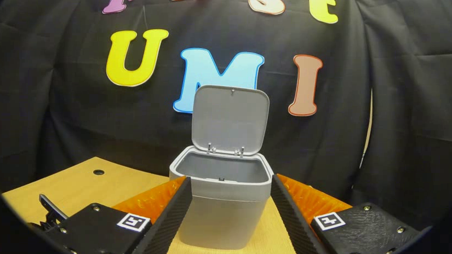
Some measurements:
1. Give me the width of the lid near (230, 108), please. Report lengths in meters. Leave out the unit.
0.192
